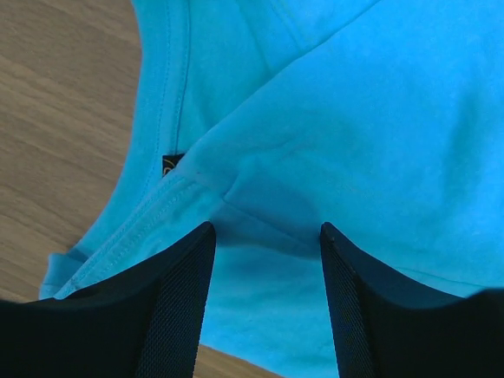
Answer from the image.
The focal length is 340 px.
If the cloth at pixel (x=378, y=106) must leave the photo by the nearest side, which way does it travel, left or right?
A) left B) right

B) right

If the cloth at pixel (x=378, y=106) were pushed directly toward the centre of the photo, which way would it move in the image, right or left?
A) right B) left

B) left

